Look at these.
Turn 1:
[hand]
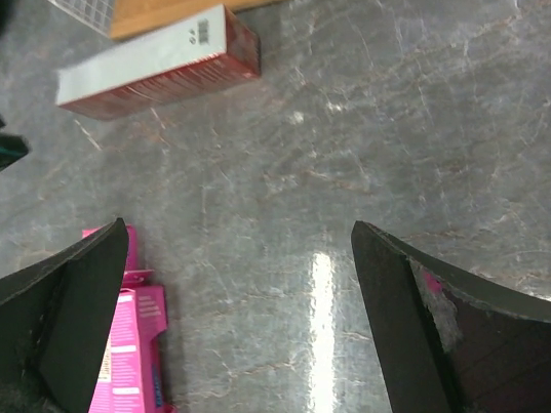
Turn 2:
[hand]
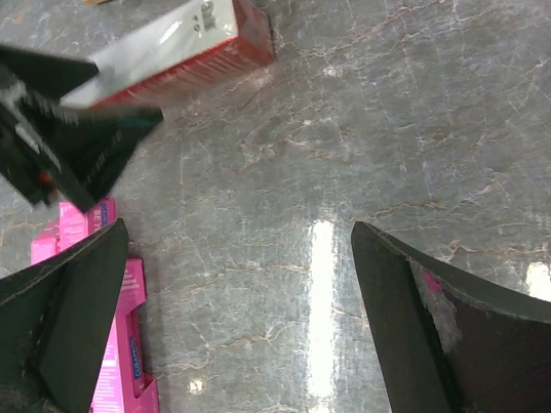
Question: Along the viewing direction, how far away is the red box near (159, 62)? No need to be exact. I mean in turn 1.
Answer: 32 centimetres

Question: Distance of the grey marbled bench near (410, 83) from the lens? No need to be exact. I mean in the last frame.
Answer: 25 centimetres

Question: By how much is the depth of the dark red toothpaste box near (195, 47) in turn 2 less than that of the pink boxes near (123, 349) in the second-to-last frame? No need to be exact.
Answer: 4 centimetres

